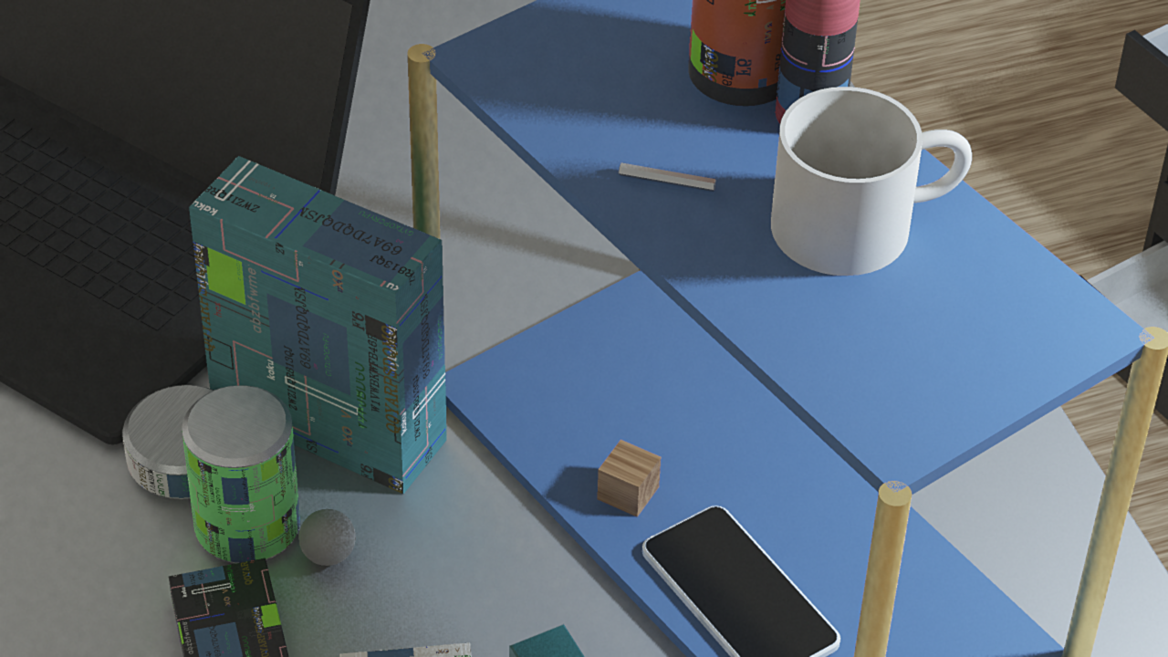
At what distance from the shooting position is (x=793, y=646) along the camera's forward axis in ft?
6.048

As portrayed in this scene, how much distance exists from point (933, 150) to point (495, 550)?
1.592 m

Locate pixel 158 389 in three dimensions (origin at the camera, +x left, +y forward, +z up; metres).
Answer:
(0.310, 2.003, -0.044)

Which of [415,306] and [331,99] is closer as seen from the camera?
[415,306]

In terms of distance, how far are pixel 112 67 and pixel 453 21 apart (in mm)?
311

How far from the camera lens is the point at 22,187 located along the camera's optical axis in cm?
214.8

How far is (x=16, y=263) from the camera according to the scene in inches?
82.29

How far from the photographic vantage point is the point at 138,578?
6.222 ft

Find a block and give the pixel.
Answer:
(629, 478)

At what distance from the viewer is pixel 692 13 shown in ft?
5.732

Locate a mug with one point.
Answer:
(852, 209)

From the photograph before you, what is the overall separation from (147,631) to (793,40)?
59.8 cm

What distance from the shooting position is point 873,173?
5.569ft

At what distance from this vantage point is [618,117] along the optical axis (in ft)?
5.745

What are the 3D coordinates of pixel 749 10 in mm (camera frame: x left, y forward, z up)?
(-103, 1704, 197)

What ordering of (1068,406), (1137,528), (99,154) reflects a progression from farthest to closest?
(1068,406), (99,154), (1137,528)

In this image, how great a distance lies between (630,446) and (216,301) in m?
0.307

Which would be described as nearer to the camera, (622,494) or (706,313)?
(706,313)

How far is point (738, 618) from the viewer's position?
185.9 cm
